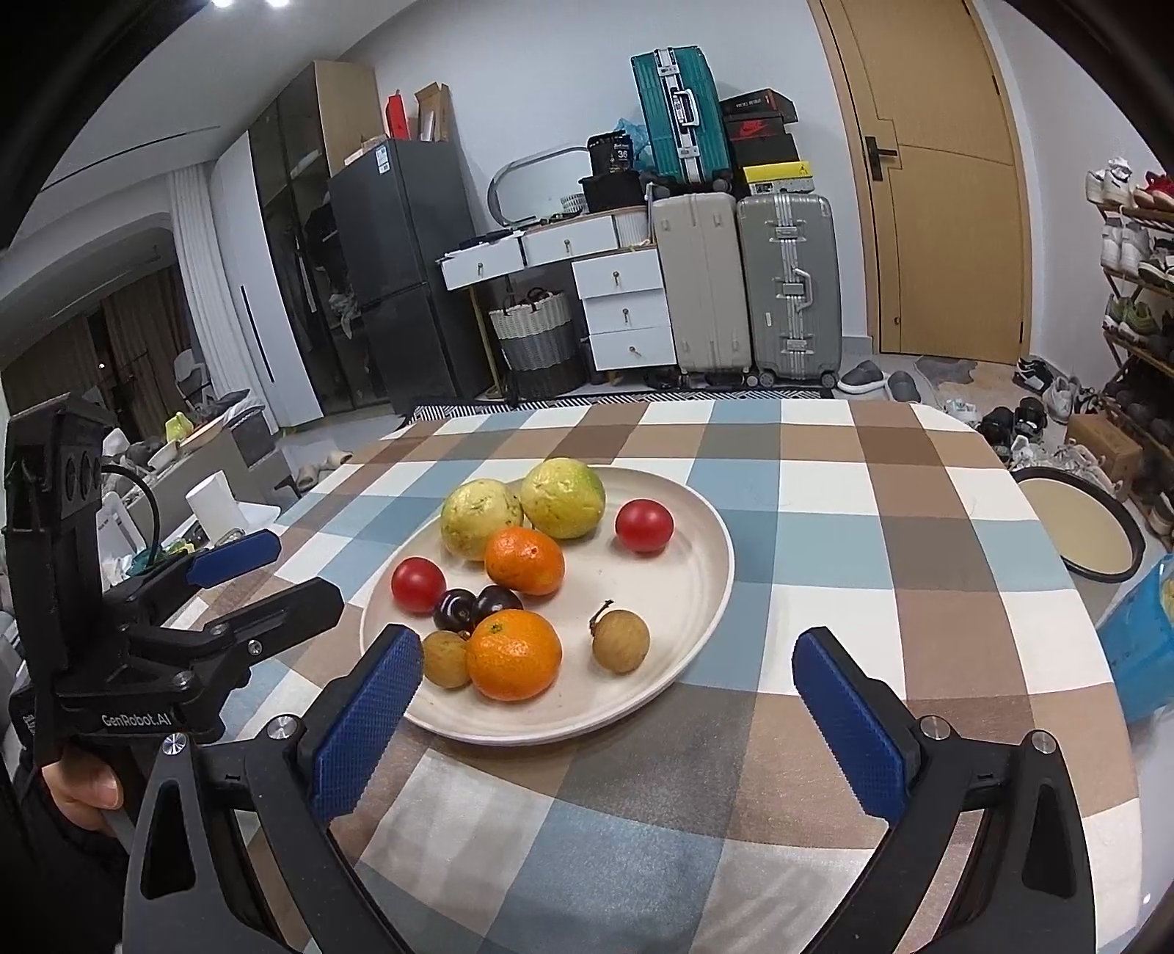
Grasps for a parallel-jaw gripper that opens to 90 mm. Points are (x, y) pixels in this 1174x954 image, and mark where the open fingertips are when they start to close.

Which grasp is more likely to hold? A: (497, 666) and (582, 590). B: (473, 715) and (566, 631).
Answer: B

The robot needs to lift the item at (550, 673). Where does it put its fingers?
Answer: [[463, 708], [587, 643]]

